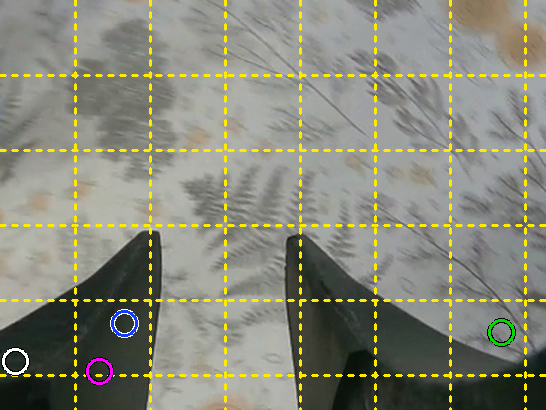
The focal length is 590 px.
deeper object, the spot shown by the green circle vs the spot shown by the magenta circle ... the spot shown by the green circle
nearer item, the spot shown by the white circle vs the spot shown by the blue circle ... the spot shown by the white circle
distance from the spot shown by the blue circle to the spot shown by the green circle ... 28.8 cm
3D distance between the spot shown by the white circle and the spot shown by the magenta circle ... 1.5 cm
